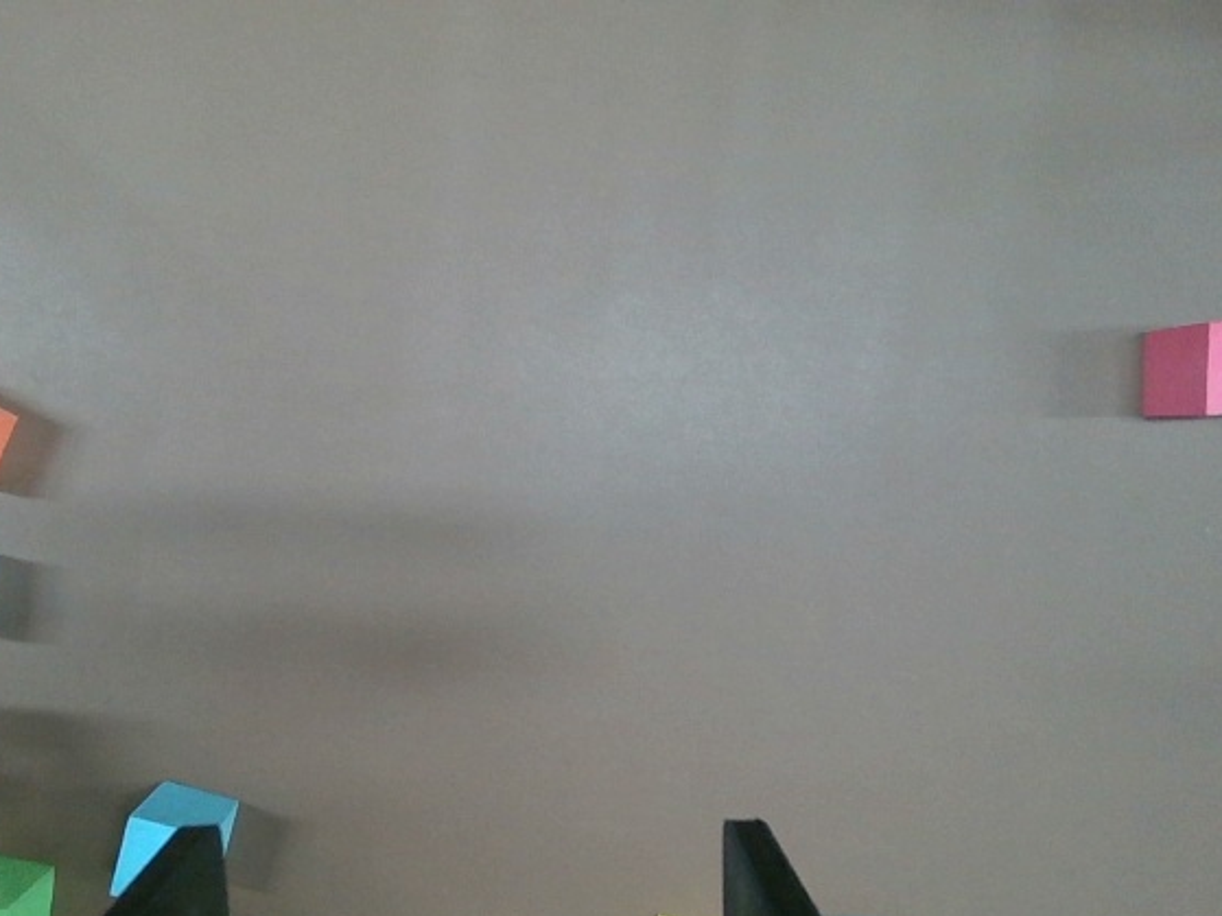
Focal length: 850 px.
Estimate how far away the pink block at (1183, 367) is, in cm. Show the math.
Physical span ≈ 5.9 cm
Edges: (1183, 326), (1183, 416)
Span in the image = 416 − 326 = 90 px
Depth = focal length × physical span ÷ span in the image = 850 × 5.9 ÷ 90 = 55.7 cm
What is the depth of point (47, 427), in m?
0.606
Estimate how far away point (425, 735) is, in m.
0.628
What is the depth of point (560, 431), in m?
0.602
